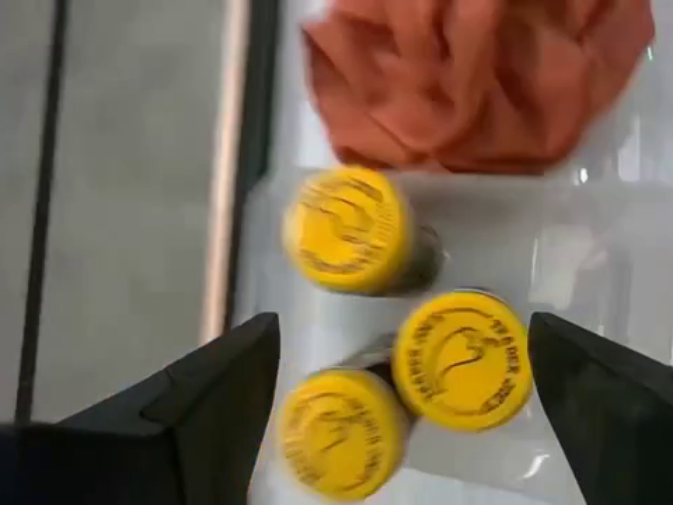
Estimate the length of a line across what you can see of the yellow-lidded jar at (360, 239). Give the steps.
Real size ≈ 4.6 cm
Edges: (360, 167), (360, 292)
Size in pixels = 292 - 167 = 125 px
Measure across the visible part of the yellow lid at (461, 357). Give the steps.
Real size ≈ 4.5 cm
Edges: (461, 291), (461, 428)
Size in pixels = 428 - 291 = 137 px
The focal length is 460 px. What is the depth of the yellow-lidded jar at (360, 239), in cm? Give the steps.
Distance = focal length · real size / size in pixels = 460 · 4.6 / 125 = 16.9 cm
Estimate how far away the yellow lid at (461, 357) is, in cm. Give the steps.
Distance = focal length · real size / size in pixels = 460 · 4.5 / 137 = 15.1 cm
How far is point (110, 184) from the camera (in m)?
1.46
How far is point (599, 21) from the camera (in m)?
0.20
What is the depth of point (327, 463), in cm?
16.3
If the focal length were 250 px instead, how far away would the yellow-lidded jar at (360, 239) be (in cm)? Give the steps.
Distance = focal length · real size / size in pixels = 250 · 4.6 / 125 = 9.2 cm
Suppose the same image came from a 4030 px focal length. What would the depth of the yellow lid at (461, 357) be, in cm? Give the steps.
Distance = focal length · real size / size in pixels = 4030 · 4.5 / 137 = 132.4 cm
